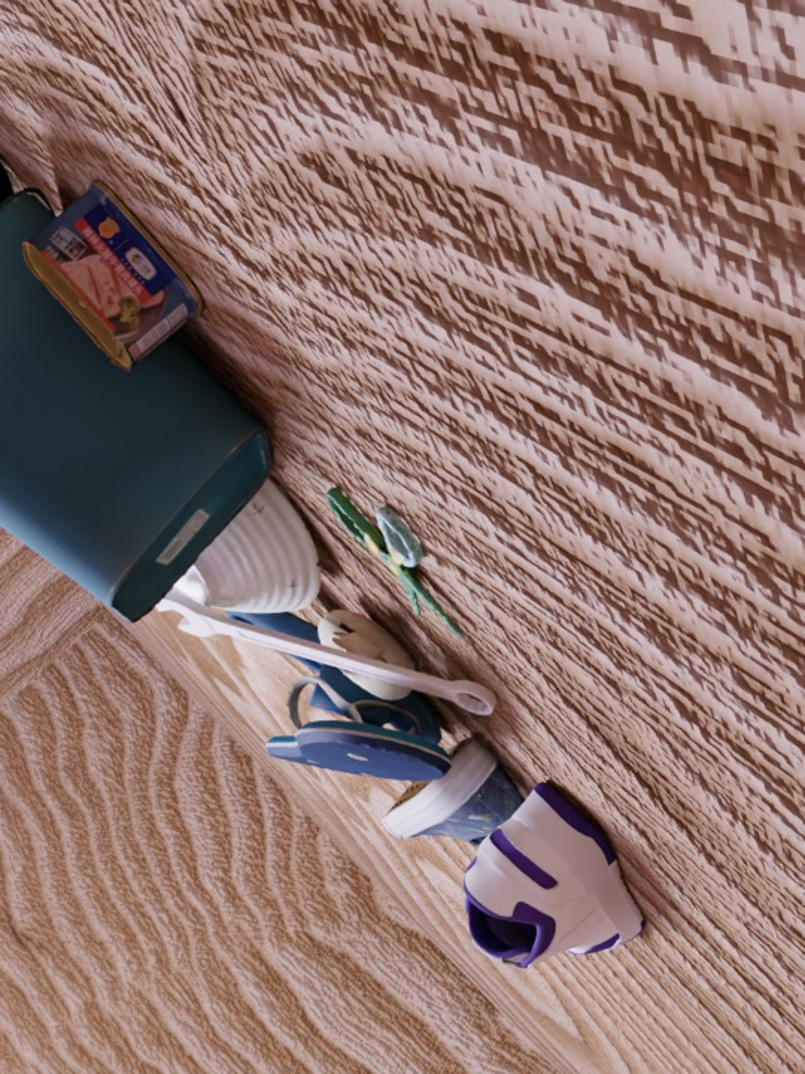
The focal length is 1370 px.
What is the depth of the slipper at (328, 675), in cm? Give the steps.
Edge pixels: (235, 612), (435, 742)
Physical span parallel to the image plane ~ 20.0 cm
Span in pixels = sqrt((435 - 235)**2 + (742 - 612)**2) = 239 px
Depth = focal length * physical span / span in pixels = 1370 * 20.0 / 239 = 114.6 cm
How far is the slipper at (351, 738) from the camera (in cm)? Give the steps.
Edge pixels: (272, 737), (444, 774)
Physical span parallel to the image plane ~ 13.6 cm
Span in pixels = sqrt((444 - 272)**2 + (774 - 737)**2) = 176 px
Depth = focal length * physical span / span in pixels = 1370 * 13.6 / 176 = 105.9 cm
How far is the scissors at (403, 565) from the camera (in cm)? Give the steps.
Edge pixels: (334, 485), (462, 638)
Physical span parallel to the image plane ~ 12.3 cm
Span in pixels = sqrt((462 - 334)**2 + (638 - 485)**2) = 199 px
Depth = focal length * physical span / span in pixels = 1370 * 12.3 / 199 = 84.7 cm
